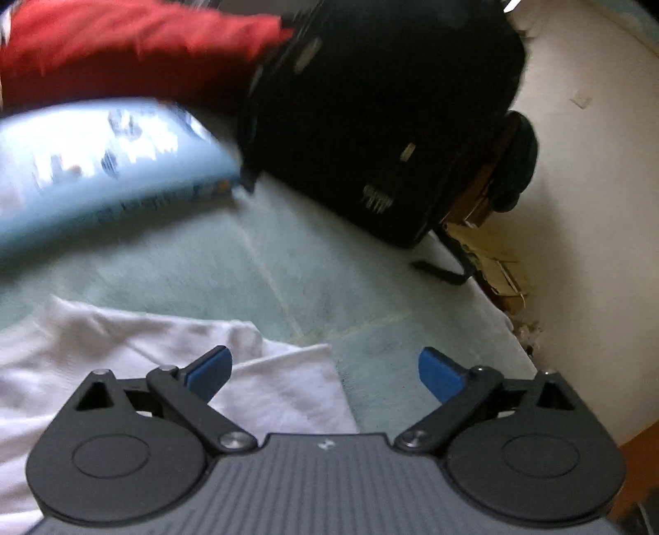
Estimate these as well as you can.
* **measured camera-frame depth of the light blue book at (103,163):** 19.4 cm
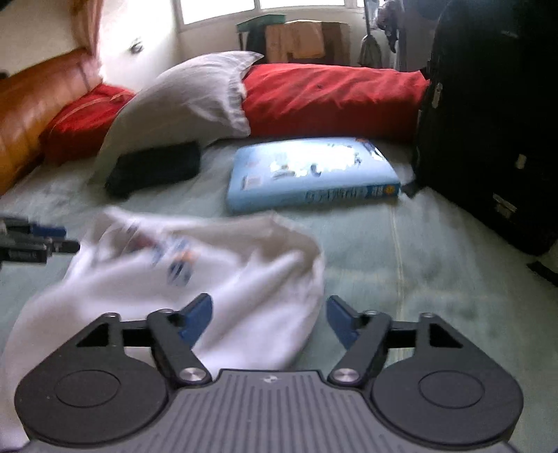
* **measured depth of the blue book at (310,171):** 39.0 cm
